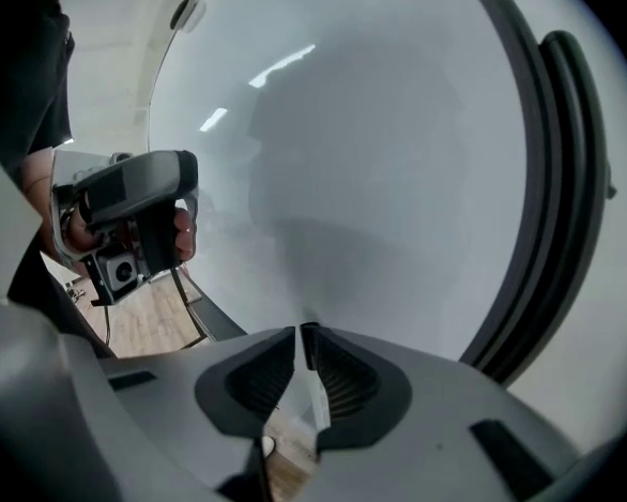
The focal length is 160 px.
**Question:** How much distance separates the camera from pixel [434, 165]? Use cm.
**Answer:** 6.5cm.

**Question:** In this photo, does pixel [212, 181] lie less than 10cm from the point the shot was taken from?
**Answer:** No.

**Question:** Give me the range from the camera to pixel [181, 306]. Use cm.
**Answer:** 161.2cm.

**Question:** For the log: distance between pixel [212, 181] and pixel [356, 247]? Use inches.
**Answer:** 8.5in.

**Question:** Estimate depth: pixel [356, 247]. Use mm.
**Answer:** 108mm.

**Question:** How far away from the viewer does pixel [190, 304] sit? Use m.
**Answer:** 0.360m.

